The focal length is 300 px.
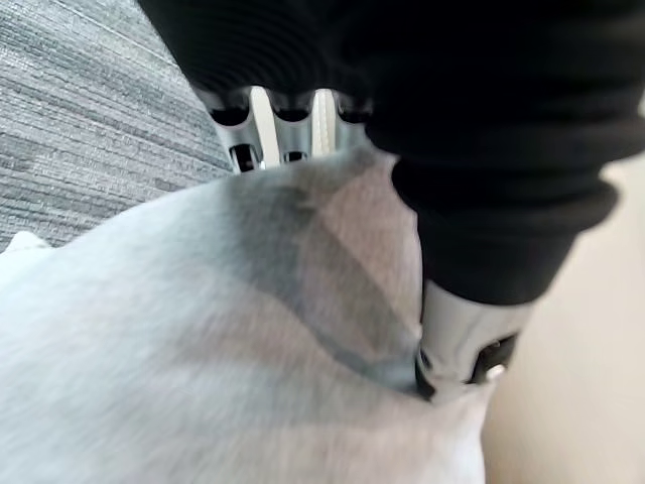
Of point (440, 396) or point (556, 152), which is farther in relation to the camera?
point (440, 396)

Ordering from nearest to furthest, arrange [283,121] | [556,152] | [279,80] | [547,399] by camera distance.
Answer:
[556,152] → [279,80] → [283,121] → [547,399]

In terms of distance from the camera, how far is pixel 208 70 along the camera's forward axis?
0.084 meters

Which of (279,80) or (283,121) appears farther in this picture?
(283,121)

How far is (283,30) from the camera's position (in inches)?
2.55

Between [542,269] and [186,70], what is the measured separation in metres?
0.102

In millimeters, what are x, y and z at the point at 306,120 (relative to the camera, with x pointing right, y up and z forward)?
(-10, 49, 116)

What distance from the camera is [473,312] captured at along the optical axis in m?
0.073

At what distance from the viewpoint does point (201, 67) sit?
83 mm

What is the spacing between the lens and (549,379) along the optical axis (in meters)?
0.146

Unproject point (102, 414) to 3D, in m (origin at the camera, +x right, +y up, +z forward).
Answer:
(-0.069, -0.050, 0.092)

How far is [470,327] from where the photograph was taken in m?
0.077

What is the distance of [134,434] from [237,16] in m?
0.113

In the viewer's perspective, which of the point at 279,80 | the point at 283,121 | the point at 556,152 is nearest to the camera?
the point at 556,152

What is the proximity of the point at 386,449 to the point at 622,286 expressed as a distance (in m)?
0.124

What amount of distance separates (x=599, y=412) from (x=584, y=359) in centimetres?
2.3

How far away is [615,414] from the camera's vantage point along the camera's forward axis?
0.130 meters

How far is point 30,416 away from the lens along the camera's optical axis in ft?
0.298

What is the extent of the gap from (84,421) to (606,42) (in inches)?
5.87

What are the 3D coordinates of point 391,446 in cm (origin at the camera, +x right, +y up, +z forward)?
(1.9, -6.4, 9.9)

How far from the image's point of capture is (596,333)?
0.137m

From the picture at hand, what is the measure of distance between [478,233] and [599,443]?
14.3 centimetres
